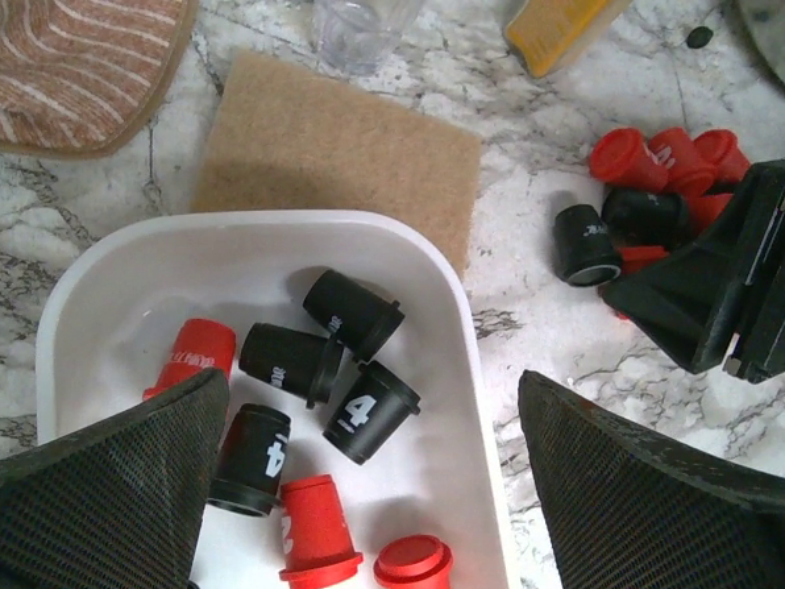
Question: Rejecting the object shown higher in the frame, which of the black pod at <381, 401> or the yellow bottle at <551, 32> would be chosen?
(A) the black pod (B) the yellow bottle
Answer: A

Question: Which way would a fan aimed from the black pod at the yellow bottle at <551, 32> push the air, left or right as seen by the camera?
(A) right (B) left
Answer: A

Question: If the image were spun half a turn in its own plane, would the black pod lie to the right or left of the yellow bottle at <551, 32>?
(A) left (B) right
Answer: B

